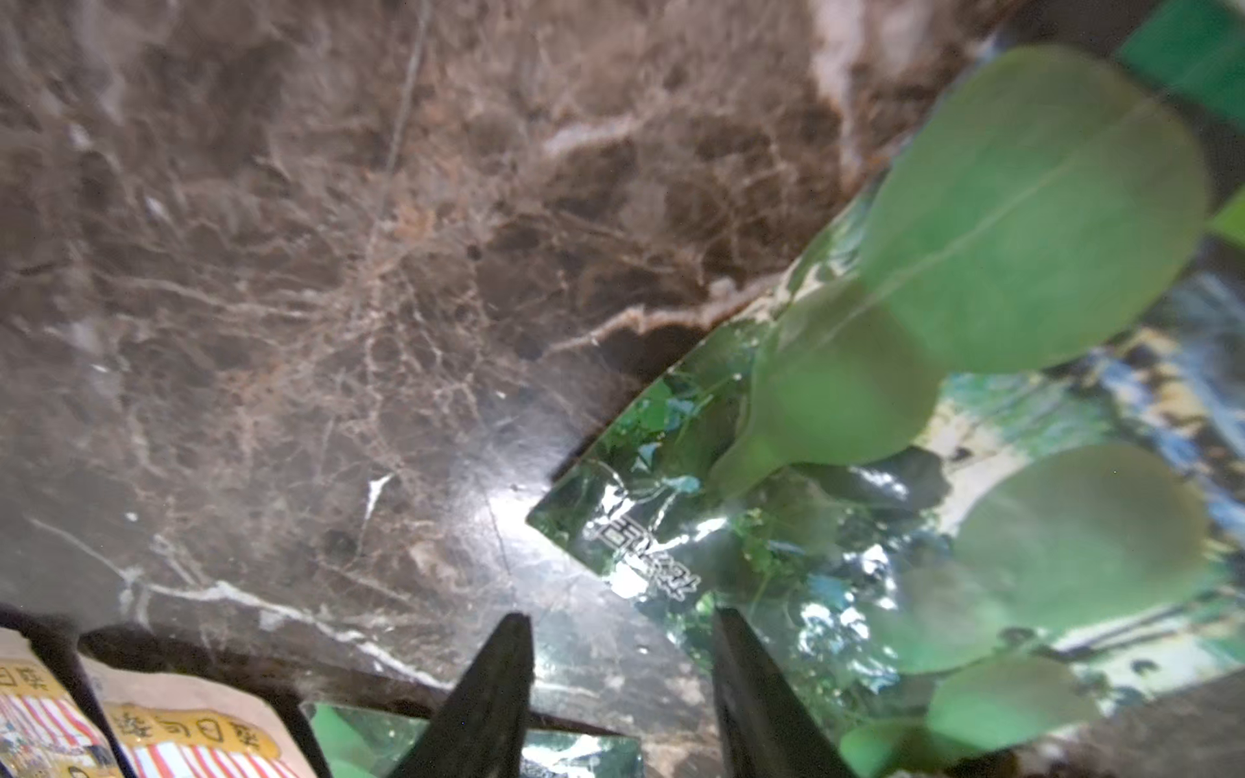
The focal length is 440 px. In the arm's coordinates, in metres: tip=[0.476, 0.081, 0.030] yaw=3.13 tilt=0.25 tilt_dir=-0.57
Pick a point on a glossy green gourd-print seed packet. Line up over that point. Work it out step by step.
Glossy green gourd-print seed packet: at (936, 463)
Going straight down, the gripper lands at: (634, 585)
Error right in the picture ≈ 0.059 m
Error up in the picture ≈ 0.040 m
Picture right, in the arm's axes = (cos(yaw), sin(yaw)) = (cos(3.13), sin(3.13)) = (-1.000, 0.012)
Picture up, in the arm's axes = (-sin(yaw), cos(yaw)) = (-0.012, -1.000)
Move = error right × picture right + error up × picture up = 0.059 × (-1.000, 0.012) + 0.040 × (-0.012, -1.000) = (-0.059, -0.039) m
Target = tip + move = (0.476, 0.081) + (-0.059, -0.039) = (0.417, 0.042) m
Distance to move = √((-0.059)² + (-0.039)²) = 0.071 m
Lined up to begin with (within 0.02 m)? 0.071 ≥ 0.02, so no
